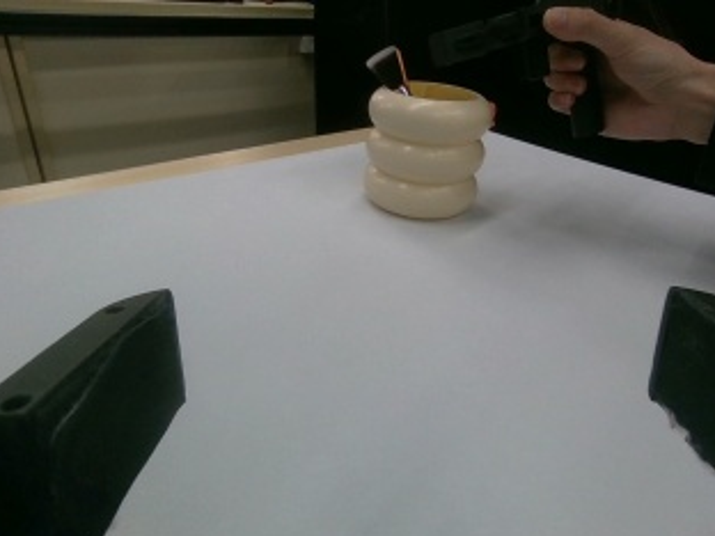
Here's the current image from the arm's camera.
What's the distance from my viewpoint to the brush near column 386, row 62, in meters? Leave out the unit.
0.406
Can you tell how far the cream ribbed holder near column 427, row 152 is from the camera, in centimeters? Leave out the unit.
39.4
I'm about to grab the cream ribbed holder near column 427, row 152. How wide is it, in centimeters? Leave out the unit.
9.7
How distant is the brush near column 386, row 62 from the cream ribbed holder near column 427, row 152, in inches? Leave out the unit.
3.3
